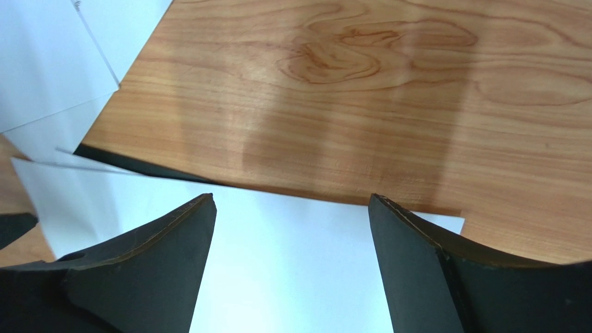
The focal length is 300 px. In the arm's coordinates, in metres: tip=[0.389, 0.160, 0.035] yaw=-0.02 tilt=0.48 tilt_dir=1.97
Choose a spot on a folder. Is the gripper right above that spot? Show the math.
Folder: pixel (132, 163)
Where the gripper would land: (298, 181)
Offset right in the image ~ -0.108 m
Offset up in the image ~ 0.001 m
Image right, in the arm's axes = (cos(yaw), sin(yaw)) = (cos(-0.02), sin(-0.02)) = (1.000, -0.020)
Image up, in the arm's axes = (-sin(yaw), cos(yaw)) = (0.020, 1.000)
Move = offset right * image right + offset up * image up = -0.108 * (1.000, -0.020) + 0.001 * (0.020, 1.000) = (-0.108, 0.003) m
Goal = tip + move = (0.389, 0.160) + (-0.108, 0.003) = (0.281, 0.163) m
Distance to move = sqrt((-0.108)**2 + 0.003**2) = 0.108 m
Lined up (within 0.02 m)? 0.108 >= 0.02, so no
